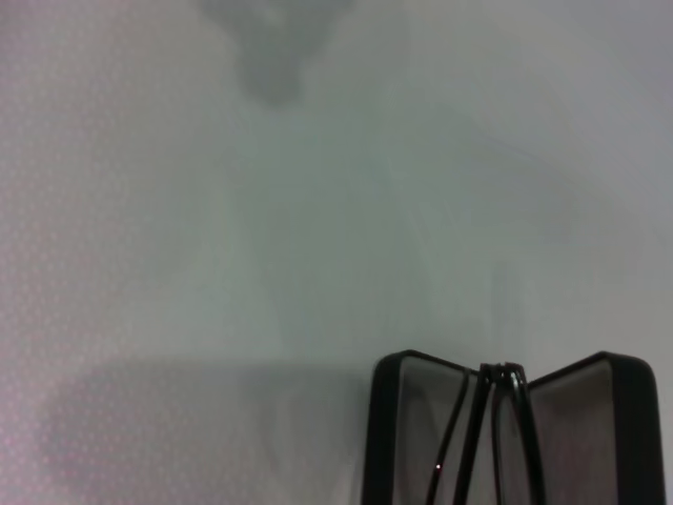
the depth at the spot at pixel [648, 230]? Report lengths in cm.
about 38.9 cm
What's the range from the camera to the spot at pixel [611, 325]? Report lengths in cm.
about 33.9 cm
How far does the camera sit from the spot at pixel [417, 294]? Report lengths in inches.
about 10.0 in
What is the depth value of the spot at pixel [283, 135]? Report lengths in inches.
about 9.1 in
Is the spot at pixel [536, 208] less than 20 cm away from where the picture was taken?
no
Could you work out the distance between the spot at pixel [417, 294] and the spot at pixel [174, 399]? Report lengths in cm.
about 10.8 cm
